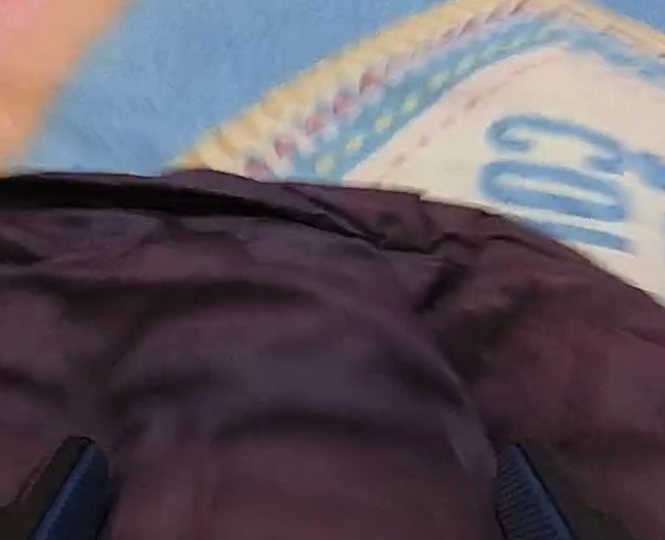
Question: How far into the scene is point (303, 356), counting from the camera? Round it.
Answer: I'd estimate 0.15 metres.

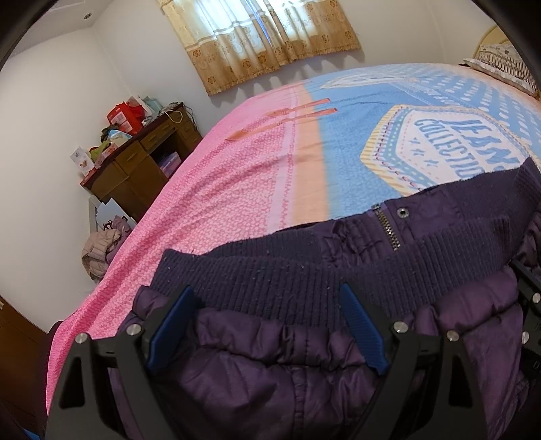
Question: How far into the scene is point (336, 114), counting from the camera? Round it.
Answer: I'd estimate 0.35 metres.

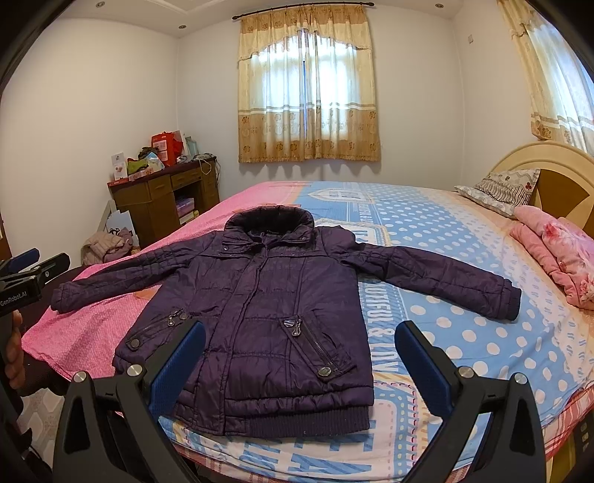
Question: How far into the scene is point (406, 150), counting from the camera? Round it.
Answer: I'd estimate 1.85 metres.

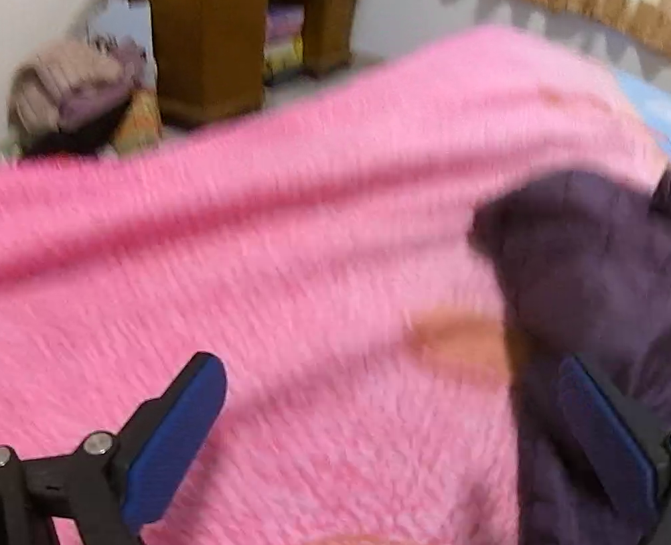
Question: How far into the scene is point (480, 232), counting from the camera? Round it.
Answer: I'd estimate 0.22 metres.

